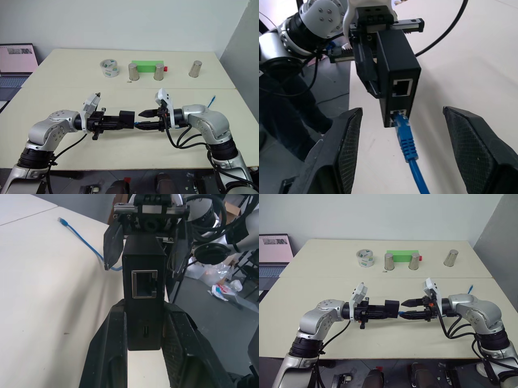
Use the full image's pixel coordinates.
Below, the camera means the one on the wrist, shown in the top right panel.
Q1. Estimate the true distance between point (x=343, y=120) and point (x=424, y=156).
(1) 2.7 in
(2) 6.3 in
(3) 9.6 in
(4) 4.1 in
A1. (2)

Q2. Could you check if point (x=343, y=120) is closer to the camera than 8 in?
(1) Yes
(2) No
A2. (1)

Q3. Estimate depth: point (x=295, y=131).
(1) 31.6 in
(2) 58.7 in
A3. (1)

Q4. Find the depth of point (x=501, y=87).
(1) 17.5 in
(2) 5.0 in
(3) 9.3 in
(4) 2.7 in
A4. (3)

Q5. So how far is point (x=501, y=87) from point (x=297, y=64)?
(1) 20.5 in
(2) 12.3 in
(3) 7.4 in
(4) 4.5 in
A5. (2)

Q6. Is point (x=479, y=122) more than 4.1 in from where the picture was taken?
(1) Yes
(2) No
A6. (2)

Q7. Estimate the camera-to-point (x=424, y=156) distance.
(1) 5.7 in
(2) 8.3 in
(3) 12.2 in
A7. (2)

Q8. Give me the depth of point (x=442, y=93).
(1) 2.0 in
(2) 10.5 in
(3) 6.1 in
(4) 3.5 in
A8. (2)

